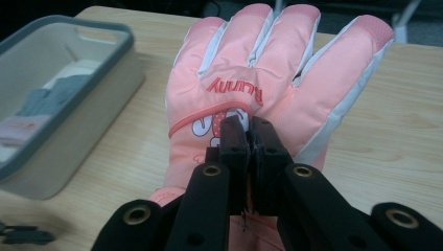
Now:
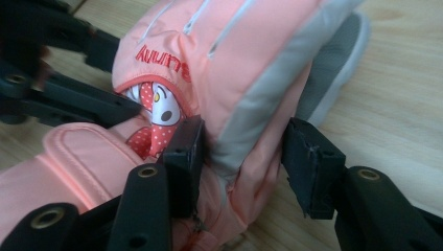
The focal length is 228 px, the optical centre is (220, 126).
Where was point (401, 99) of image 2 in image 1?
hidden
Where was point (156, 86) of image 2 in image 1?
moved
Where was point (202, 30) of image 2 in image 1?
moved
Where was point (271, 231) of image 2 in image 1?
out of view
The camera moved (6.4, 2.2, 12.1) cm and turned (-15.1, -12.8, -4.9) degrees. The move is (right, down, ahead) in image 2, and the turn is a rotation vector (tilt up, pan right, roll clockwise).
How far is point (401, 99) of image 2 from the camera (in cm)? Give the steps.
In image 1: hidden, so can't triangulate
Depth ≈ 13.0 cm
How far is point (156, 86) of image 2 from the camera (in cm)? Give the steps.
In image 1: it moved, so can't triangulate
Depth ≈ 9.6 cm
